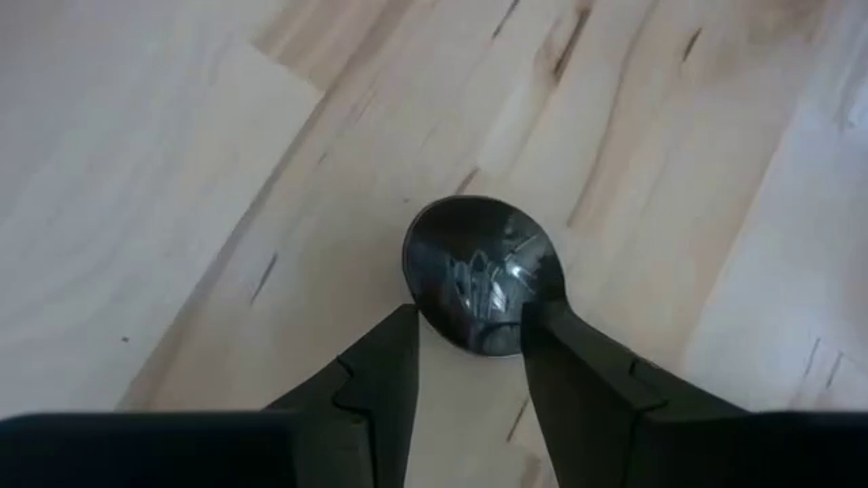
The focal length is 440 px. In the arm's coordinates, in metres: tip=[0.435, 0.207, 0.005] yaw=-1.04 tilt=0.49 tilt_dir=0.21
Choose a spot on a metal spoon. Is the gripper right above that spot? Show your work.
Metal spoon: at (480, 258)
Where the gripper would land: (475, 324)
Error right in the image ≈ 0.001 m
Error up in the image ≈ 0.017 m
Image right, in the arm's axes = (cos(yaw), sin(yaw)) = (cos(-1.04), sin(-1.04)) = (0.506, -0.862)
Image up, in the arm's axes = (-sin(yaw), cos(yaw)) = (0.862, 0.506)
Move = error right × image right + error up × image up = 0.001 × (0.506, -0.862) + 0.017 × (0.862, 0.506) = (0.015, 0.008) m
New position = tip + move = (0.435, 0.207) + (0.015, 0.008) = (0.450, 0.215) m
Length of the move = √(0.015² + 0.008²) = 0.017 m
Lined up (within 0.02 m)? 0.017 < 0.02, so yes
